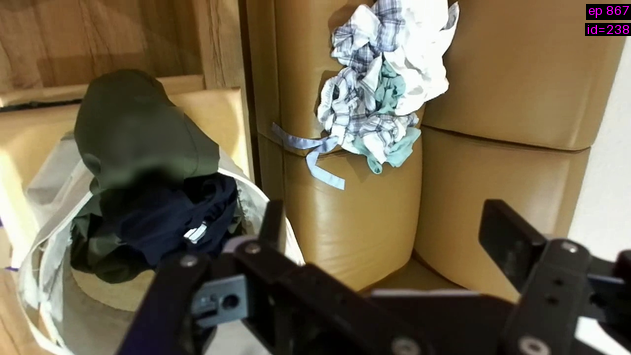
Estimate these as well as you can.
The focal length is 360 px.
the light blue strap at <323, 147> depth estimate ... 926 millimetres
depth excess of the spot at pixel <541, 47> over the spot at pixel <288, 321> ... 846 millimetres
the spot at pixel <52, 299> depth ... 416 millimetres
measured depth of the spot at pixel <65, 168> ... 666 millimetres
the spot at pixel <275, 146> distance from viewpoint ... 1027 millimetres
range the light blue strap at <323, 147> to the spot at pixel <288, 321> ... 838 millimetres
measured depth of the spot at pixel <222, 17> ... 1049 millimetres
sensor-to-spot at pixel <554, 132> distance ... 997 millimetres
